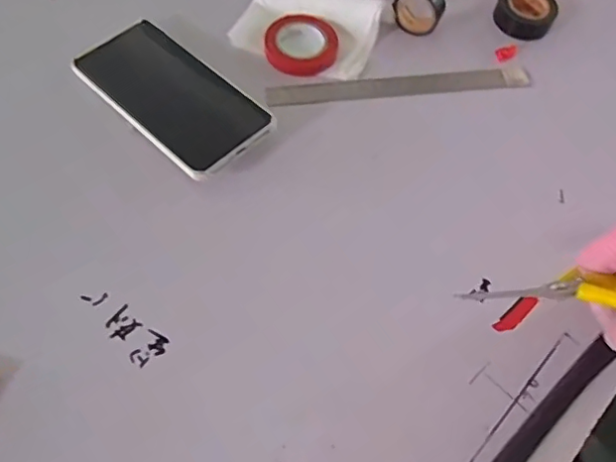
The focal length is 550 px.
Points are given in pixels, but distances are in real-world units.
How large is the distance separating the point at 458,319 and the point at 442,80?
20.8 centimetres

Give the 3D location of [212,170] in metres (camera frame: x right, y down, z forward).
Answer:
(-0.067, -0.043, 0.386)

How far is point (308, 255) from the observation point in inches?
14.95

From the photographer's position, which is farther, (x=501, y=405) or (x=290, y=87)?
(x=290, y=87)

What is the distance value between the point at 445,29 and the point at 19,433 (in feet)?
1.473

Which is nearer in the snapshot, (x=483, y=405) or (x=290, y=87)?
(x=483, y=405)

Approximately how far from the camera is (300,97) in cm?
43.9

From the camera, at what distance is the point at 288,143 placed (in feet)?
1.330

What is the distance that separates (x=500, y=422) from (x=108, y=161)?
31.2 centimetres

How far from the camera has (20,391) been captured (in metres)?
0.340

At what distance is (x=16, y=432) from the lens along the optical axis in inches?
13.22

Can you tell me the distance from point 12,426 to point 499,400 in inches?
11.67

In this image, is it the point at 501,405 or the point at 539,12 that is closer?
the point at 501,405

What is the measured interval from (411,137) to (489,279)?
0.398 feet

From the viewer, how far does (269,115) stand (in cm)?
40.8

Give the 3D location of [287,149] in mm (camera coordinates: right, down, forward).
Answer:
(-15, -60, 403)

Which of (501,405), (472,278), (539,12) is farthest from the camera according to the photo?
(539,12)

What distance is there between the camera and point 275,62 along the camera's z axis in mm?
454

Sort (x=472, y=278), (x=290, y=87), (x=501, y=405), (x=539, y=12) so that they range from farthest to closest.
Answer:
(x=539, y=12) > (x=290, y=87) > (x=472, y=278) > (x=501, y=405)

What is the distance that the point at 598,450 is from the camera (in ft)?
3.192

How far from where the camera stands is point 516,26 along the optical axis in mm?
484

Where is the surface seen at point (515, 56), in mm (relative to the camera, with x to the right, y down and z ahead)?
(175, -148, 466)

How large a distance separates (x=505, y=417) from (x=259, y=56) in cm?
32.9
